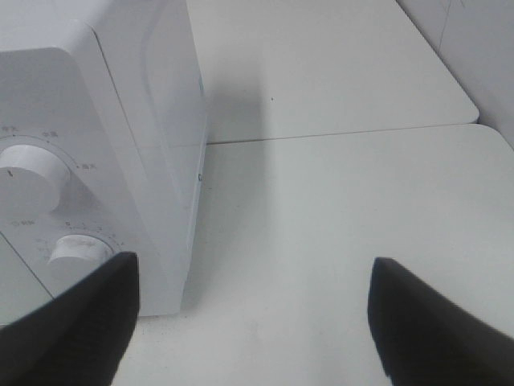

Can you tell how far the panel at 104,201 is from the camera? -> 237 mm
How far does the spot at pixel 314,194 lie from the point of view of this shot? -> 438 mm
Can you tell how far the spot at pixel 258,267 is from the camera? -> 374 mm
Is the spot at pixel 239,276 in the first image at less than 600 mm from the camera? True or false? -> true
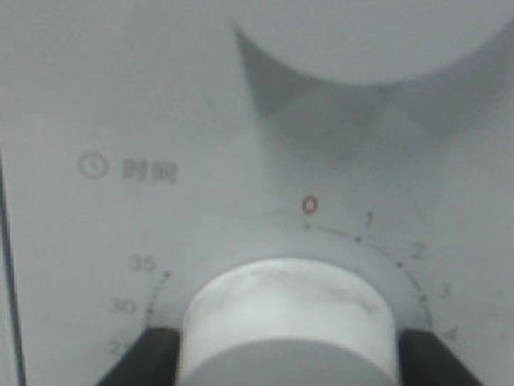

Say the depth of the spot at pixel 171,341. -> 114 mm
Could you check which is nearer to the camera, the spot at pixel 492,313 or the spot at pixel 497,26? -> the spot at pixel 497,26
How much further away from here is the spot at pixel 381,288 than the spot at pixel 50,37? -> 21 mm
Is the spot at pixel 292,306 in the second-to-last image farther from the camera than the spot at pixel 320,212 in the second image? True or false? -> true
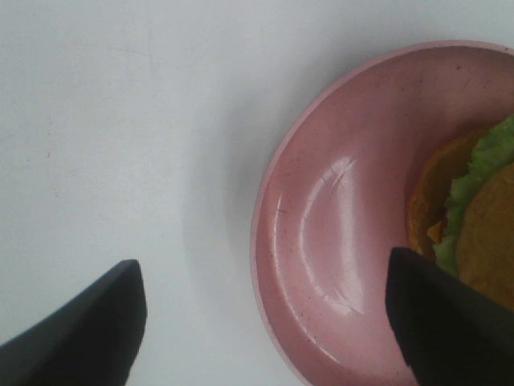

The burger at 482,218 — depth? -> 169 mm
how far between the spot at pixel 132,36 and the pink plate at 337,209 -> 144 mm
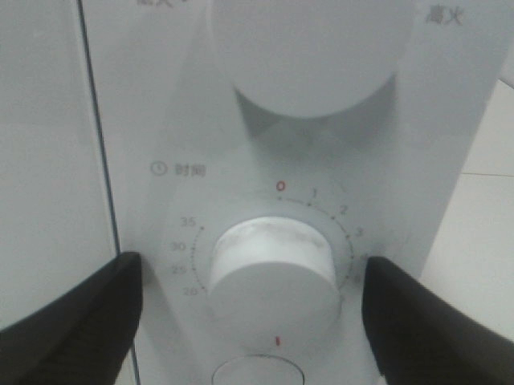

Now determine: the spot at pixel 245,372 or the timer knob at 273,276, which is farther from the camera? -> the spot at pixel 245,372
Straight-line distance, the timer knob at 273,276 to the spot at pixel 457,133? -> 58 mm
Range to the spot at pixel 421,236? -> 116 mm
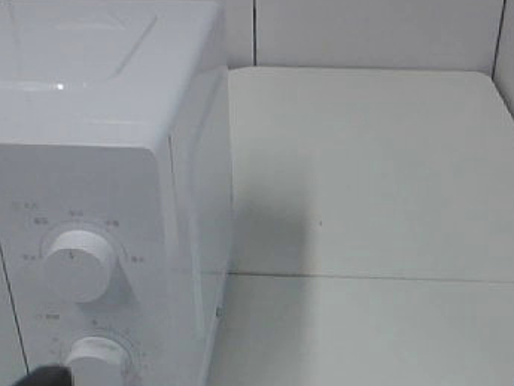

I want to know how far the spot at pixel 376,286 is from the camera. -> 680 mm
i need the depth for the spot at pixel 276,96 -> 1054 mm
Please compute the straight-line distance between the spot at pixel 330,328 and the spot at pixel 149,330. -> 234 mm
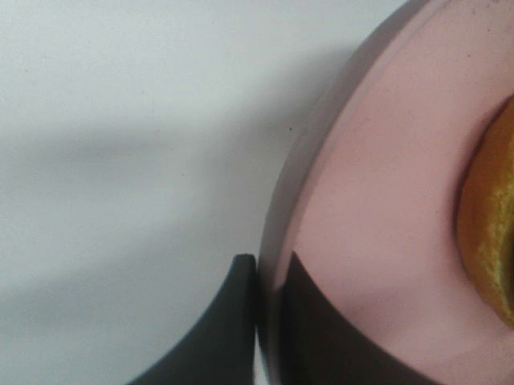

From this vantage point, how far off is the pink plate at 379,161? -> 124 mm
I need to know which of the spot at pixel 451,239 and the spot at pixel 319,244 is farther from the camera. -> the spot at pixel 451,239
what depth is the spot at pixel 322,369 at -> 62 mm
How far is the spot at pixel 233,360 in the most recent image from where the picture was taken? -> 66 mm
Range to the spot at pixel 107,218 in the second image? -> 108 mm
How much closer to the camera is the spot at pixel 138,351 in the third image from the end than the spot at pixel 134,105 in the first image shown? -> 105 mm
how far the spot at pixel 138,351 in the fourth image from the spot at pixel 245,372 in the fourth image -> 40 mm
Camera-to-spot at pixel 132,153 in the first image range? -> 238 mm
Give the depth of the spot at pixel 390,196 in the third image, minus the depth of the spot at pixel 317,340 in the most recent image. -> 159 mm
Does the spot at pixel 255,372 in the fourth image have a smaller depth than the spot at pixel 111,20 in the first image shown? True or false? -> true
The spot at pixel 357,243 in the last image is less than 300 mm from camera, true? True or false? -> true
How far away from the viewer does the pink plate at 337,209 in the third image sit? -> 230 mm
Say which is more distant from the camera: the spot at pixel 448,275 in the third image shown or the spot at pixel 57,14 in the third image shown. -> the spot at pixel 57,14 in the third image shown
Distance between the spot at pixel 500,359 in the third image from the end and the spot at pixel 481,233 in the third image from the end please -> 288 mm
